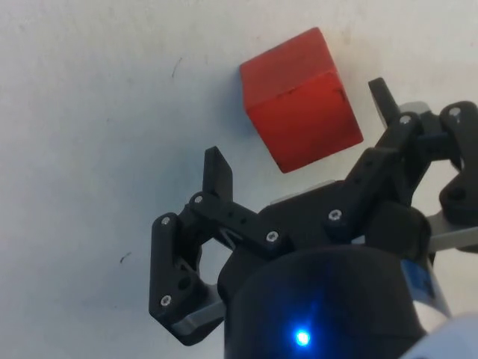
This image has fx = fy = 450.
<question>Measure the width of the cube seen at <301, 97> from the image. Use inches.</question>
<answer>Something like 1.9 in.</answer>
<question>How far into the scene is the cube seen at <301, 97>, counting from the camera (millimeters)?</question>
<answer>The depth is 222 mm.</answer>
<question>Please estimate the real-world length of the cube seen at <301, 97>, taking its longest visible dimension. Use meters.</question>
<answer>Roughly 0.068 m.</answer>
